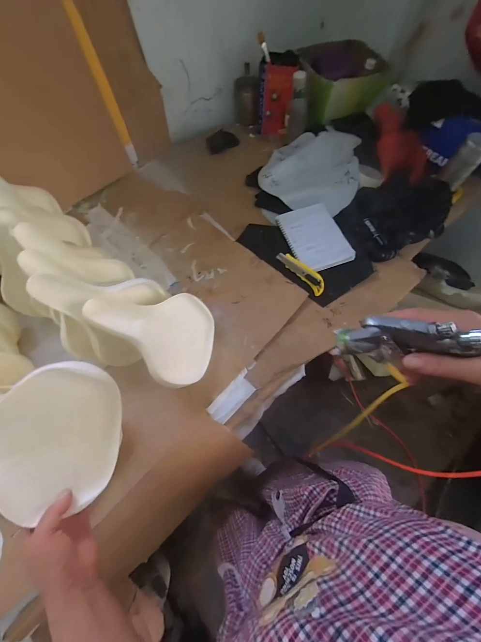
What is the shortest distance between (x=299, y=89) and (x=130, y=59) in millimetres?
468

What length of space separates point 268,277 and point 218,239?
180 millimetres

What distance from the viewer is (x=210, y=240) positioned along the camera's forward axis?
2.458 feet

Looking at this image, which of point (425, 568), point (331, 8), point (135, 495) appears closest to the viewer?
point (425, 568)

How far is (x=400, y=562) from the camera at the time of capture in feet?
0.725

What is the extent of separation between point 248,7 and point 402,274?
0.898 meters

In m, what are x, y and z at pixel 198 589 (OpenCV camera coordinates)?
(-0.159, 1.011, 1.028)

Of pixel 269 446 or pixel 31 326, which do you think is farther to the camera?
pixel 269 446

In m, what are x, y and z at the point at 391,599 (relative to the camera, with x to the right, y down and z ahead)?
(0.114, 0.210, 0.206)

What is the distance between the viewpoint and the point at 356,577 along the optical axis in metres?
0.231

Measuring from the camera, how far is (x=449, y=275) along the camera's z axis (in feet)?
3.428

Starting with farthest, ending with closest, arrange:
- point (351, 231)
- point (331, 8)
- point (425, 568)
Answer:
point (331, 8), point (351, 231), point (425, 568)

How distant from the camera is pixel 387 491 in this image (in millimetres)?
481

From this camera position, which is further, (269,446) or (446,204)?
(269,446)

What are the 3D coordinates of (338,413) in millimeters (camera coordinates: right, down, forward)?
(437, 411, 1212)

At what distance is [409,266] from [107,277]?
2.397 feet

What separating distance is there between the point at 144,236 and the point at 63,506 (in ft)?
2.092

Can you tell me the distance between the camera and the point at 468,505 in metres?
1.049

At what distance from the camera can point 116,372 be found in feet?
1.851

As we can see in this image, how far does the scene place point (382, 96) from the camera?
836 mm

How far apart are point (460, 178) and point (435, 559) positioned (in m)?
0.854

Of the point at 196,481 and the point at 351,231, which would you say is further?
the point at 351,231

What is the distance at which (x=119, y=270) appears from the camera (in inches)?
24.09
